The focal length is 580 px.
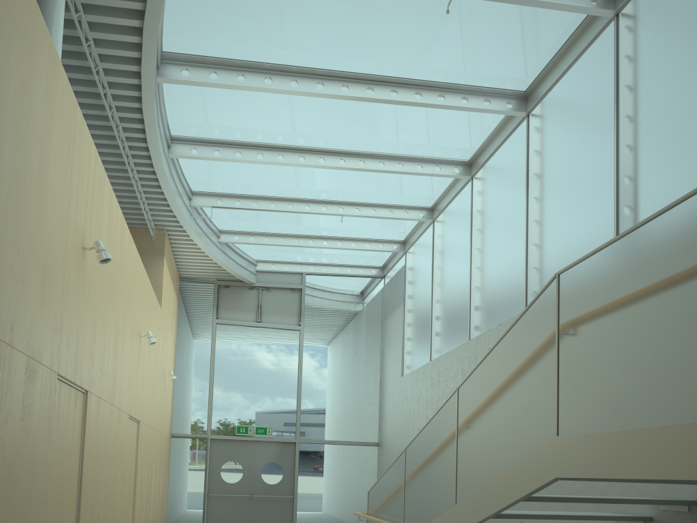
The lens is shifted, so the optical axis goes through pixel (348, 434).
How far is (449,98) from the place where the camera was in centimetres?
707

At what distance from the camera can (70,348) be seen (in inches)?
176

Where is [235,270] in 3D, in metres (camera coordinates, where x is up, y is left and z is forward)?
(3.50, 2.42, 12.34)

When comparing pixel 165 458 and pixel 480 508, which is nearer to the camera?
pixel 480 508

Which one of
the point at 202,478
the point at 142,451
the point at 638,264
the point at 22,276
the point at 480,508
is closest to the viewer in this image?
the point at 638,264

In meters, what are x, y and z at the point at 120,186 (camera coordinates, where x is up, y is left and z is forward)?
(3.60, 3.32, 8.40)

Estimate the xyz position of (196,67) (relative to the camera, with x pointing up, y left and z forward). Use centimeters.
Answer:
(410, 170, 645)

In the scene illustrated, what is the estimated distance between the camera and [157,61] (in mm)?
6279

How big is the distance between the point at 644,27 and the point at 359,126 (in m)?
3.67

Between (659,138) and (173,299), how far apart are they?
932 centimetres

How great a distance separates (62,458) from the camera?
450cm

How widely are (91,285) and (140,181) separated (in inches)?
158

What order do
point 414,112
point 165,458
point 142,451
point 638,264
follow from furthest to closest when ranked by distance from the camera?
point 165,458
point 142,451
point 414,112
point 638,264

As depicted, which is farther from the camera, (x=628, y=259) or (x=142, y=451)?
(x=142, y=451)

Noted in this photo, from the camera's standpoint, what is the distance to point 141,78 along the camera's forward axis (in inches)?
235

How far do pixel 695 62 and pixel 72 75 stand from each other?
18.9 ft

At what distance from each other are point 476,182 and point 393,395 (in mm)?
4925

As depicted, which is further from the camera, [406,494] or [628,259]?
[406,494]

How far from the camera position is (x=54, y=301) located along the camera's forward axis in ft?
13.2

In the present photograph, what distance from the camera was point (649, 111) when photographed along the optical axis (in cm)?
511

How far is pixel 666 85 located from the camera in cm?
492

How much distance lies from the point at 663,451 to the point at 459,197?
7.93 meters

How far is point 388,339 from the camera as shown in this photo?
43.4 ft
